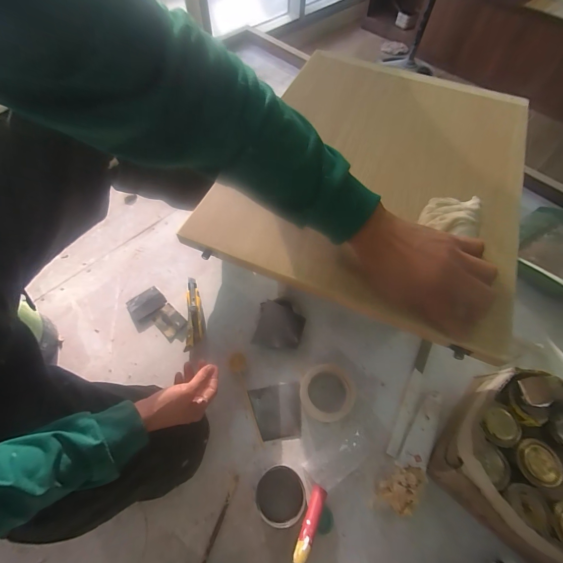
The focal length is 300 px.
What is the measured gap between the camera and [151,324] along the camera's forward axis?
689 millimetres

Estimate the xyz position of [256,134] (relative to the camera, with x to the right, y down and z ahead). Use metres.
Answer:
(-0.023, -0.133, 0.275)

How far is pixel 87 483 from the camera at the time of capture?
368mm

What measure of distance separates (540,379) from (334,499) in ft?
1.419

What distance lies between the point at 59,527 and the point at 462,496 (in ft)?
2.025

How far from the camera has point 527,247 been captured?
32.57 inches

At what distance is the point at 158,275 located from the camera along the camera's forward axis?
2.499 feet

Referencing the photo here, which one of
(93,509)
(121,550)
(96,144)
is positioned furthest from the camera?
(121,550)

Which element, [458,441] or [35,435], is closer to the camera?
[35,435]

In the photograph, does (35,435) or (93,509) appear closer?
(35,435)

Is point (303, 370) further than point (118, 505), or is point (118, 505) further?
point (303, 370)

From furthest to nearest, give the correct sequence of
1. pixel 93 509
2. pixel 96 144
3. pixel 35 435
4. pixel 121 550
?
pixel 121 550 > pixel 93 509 > pixel 35 435 > pixel 96 144

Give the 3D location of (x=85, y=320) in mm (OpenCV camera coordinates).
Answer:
(-446, 88, 686)

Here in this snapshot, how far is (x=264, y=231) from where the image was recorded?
15.37 inches

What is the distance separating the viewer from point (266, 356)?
660mm

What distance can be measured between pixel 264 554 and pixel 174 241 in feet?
2.266

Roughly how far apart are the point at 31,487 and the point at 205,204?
1.226ft

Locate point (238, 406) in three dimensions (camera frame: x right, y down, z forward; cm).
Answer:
(-8.8, 25.7, 61.9)

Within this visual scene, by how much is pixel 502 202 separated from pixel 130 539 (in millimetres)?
798

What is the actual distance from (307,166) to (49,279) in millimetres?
755

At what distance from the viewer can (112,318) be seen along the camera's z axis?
69.7cm

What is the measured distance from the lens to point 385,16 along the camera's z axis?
2.155 m

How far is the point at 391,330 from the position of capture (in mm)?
701
